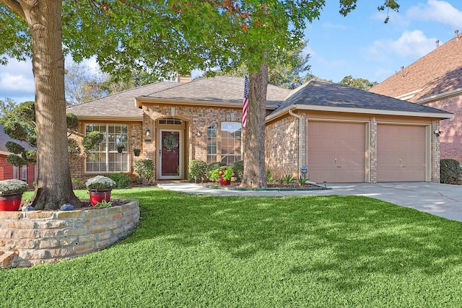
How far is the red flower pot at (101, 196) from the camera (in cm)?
452.7
